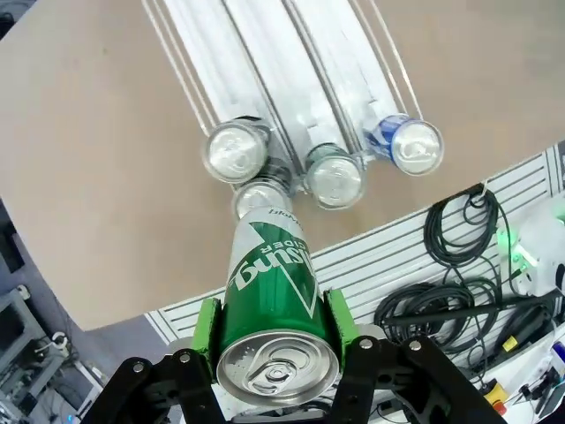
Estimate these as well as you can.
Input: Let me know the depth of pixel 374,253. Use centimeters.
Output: Roughly 62.1 cm.
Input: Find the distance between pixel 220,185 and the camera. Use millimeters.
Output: Roughly 436 mm.
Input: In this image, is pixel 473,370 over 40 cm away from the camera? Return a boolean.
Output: True
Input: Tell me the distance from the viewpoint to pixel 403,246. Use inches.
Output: Roughly 24.1 in.
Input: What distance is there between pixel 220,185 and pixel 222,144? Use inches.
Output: Roughly 6.6 in.
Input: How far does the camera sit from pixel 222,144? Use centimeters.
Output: Roughly 27.4 cm.
